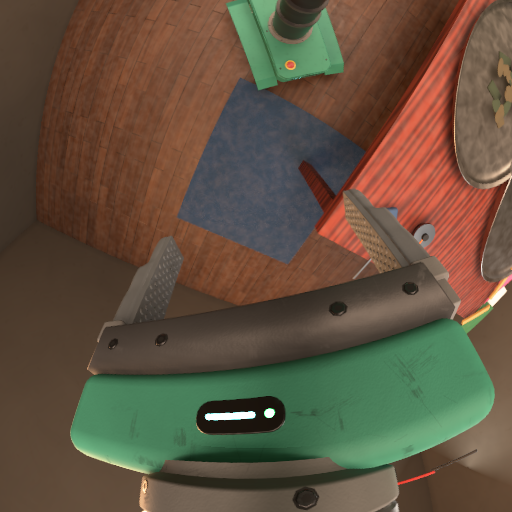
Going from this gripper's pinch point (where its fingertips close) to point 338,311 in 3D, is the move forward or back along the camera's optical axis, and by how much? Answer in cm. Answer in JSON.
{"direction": "back", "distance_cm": 9.4}

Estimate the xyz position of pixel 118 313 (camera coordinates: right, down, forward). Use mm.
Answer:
(-65, 27, 102)

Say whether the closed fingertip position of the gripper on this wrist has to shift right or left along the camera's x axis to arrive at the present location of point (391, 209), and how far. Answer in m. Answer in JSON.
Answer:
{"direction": "right", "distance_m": 0.431}

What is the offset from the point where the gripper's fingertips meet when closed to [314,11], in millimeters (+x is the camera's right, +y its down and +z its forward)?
(174, -714, 305)

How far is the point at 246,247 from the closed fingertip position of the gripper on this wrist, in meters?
1.550

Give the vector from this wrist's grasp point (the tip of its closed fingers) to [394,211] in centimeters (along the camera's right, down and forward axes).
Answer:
(44.3, -12.4, 53.9)

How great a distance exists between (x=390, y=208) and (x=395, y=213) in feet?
0.081

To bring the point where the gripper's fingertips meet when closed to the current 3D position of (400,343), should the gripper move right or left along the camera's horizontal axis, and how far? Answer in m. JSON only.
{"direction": "right", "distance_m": 0.030}

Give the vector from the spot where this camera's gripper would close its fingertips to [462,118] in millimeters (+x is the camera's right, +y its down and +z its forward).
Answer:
(661, -422, 345)

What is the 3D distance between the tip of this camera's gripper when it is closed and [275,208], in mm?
1393

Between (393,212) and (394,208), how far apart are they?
0.045 feet

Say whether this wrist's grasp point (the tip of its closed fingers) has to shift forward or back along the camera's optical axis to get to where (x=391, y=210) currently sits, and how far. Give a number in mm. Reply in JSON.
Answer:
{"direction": "forward", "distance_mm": 539}

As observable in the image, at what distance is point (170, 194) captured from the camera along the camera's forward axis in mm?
1458

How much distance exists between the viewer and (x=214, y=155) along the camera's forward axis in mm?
1308

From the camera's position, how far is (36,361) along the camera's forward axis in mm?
874

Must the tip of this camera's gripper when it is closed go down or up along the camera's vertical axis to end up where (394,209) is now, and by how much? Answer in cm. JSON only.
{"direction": "up", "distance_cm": 13.0}

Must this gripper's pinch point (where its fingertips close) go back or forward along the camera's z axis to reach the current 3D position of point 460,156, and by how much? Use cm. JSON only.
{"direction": "forward", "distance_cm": 41.9}

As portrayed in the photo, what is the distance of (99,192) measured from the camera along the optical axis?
1.419 meters

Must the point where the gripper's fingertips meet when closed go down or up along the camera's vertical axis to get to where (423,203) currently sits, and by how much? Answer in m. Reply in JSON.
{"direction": "up", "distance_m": 0.161}
